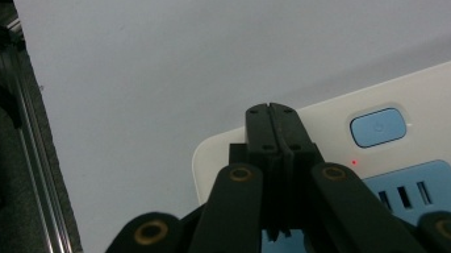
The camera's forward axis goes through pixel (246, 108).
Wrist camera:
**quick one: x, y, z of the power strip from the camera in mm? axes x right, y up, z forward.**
(62, -20, 96)

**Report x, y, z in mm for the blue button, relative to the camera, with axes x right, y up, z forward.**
(48, -7, 103)

